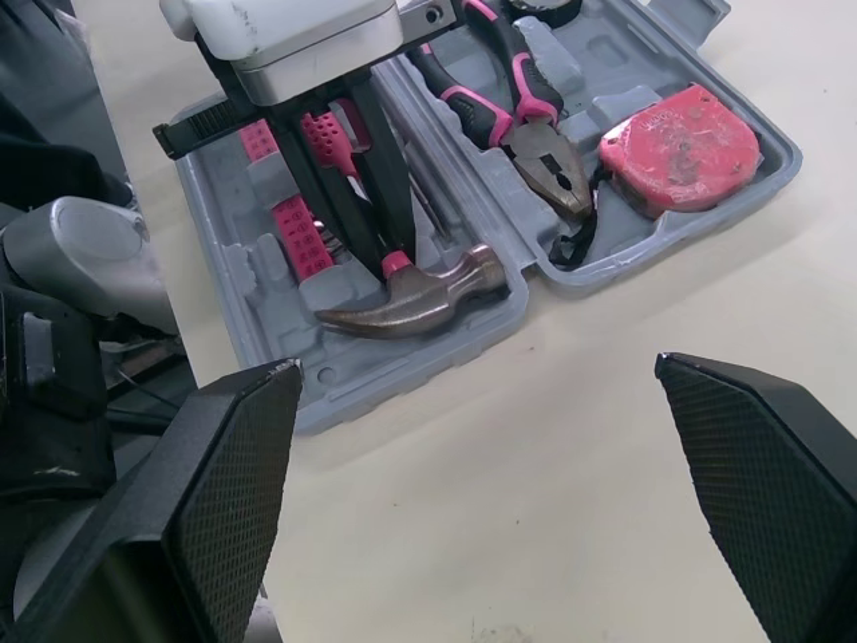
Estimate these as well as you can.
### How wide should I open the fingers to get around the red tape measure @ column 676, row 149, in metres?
about 0.058 metres

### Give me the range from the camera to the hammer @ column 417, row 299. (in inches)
about 8.6 inches

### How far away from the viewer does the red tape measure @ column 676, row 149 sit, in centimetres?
about 22.7 centimetres

